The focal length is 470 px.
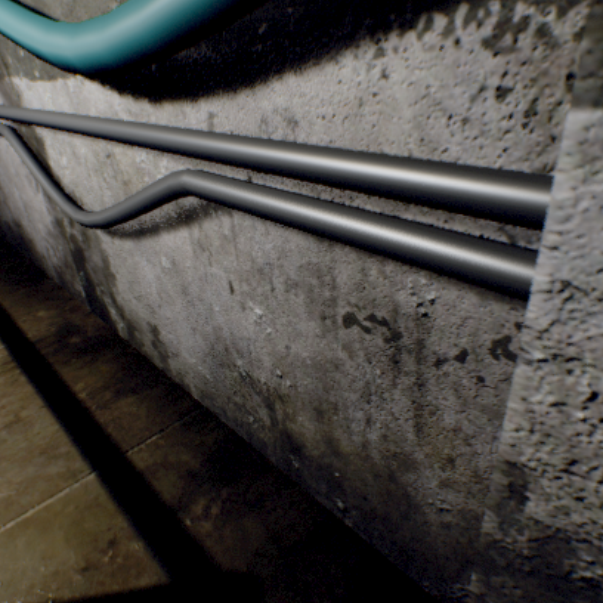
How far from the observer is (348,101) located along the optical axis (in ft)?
2.80

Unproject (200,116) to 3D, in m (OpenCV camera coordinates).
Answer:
(-0.26, -0.46, 1.18)

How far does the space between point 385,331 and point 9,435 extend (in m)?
1.73

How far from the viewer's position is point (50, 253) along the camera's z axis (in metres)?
2.96

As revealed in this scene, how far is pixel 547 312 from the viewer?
20.3 inches

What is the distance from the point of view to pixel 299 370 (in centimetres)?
133

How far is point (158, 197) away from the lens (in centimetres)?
128

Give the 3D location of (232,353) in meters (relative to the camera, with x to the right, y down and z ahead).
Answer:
(-0.24, 0.18, 1.60)

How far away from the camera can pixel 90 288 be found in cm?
259

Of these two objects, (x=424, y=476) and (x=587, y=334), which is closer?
(x=587, y=334)

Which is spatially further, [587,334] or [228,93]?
[228,93]

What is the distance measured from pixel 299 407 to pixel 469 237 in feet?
2.87

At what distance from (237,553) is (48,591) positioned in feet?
1.86

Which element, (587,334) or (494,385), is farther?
(494,385)

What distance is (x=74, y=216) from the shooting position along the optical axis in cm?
193

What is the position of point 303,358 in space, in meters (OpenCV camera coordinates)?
(0.00, 0.16, 1.29)

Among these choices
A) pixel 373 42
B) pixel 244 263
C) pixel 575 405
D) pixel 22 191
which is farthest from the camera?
pixel 22 191

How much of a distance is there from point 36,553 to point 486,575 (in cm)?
137

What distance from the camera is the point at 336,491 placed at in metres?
1.46

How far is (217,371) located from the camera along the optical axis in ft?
5.75

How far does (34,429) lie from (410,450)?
5.29 feet

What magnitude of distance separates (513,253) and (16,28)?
1.57 m

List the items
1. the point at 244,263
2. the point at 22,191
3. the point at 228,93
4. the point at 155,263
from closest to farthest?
1. the point at 228,93
2. the point at 244,263
3. the point at 155,263
4. the point at 22,191
